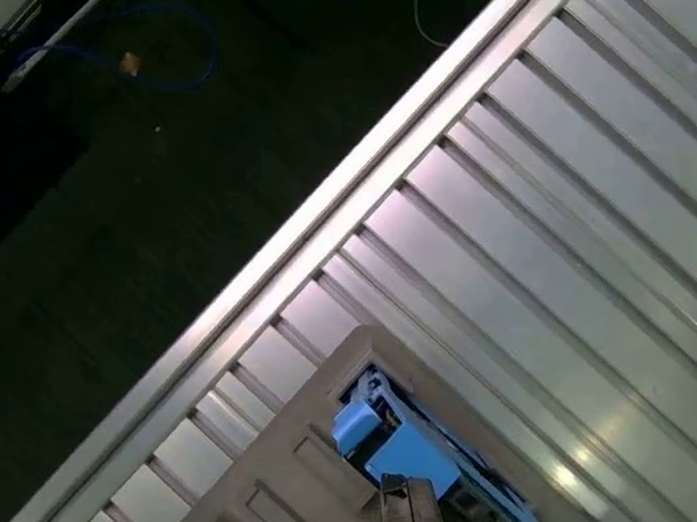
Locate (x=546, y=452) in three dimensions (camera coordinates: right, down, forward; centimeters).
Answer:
(12.7, 12.3, 32.4)

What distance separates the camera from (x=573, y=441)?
0.32m

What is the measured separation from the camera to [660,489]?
0.32 metres

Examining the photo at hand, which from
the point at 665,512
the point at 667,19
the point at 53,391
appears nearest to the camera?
the point at 665,512

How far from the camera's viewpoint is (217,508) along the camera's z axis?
31.9 centimetres

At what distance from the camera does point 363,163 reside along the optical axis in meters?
0.34

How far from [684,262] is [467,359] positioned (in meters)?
0.16

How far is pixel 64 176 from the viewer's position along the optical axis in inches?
47.01

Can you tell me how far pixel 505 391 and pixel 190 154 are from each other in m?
1.02

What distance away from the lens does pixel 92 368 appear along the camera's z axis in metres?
1.15

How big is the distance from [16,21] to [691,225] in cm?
125.9

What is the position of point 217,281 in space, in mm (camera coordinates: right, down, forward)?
(-282, 45, 1152)

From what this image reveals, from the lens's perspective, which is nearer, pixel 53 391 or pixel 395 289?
pixel 395 289

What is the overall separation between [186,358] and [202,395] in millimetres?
26

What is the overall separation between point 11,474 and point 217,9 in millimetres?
1122

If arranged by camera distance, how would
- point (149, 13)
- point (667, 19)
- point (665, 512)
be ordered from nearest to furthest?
point (665, 512), point (667, 19), point (149, 13)

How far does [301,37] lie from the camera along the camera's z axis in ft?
3.96

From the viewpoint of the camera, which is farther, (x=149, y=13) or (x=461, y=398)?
(x=149, y=13)

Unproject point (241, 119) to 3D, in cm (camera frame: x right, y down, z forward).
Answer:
(-23.7, -31.4, 119.3)

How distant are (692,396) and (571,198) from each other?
150 mm

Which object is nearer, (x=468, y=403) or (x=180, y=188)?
(x=468, y=403)

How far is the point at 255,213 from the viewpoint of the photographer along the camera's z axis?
1.16 meters

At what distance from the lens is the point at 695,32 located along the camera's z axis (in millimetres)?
341
